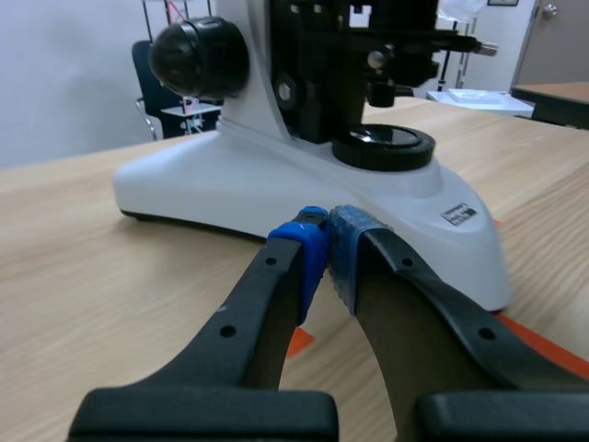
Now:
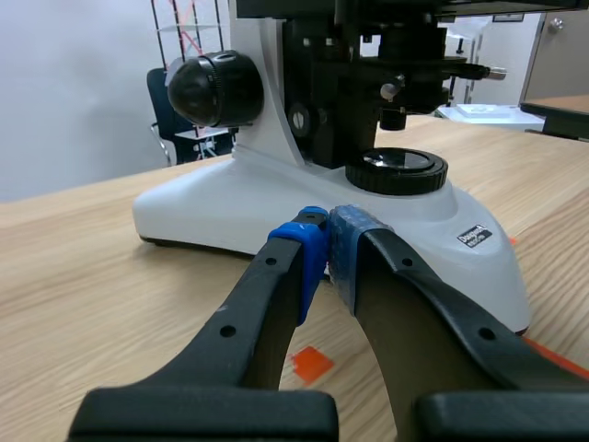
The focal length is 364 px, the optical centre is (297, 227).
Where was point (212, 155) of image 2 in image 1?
[198, 131]
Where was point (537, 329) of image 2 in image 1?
[517, 308]
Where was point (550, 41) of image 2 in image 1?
[544, 28]
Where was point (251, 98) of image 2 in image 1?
[237, 68]
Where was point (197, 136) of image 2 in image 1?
[184, 113]
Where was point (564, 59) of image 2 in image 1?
[556, 46]
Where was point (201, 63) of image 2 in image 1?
[184, 28]
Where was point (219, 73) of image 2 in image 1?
[203, 40]
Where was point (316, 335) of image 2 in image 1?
hidden
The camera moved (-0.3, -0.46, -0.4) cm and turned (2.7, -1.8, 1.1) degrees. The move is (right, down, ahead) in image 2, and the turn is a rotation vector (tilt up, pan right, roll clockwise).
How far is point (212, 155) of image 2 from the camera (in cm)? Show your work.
Same point in image 1: (198, 131)
Lens distortion: small
Corrected for the turn = (198, 131) rotated by (-2.7, 1.8, -1.1) degrees = (210, 152)
Shift in y = 152 - 155 = -3 px, too small to triangulate
Estimated depth ≈ 116.1 cm
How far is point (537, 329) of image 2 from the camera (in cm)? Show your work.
Same point in image 1: (517, 308)
Lens distortion: small
Corrected for the turn = (517, 308) rotated by (-2.7, 1.8, -1.1) degrees = (537, 324)
Shift in y = 324 - 329 = -5 px, too small to triangulate
Estimated depth ≈ 21.8 cm
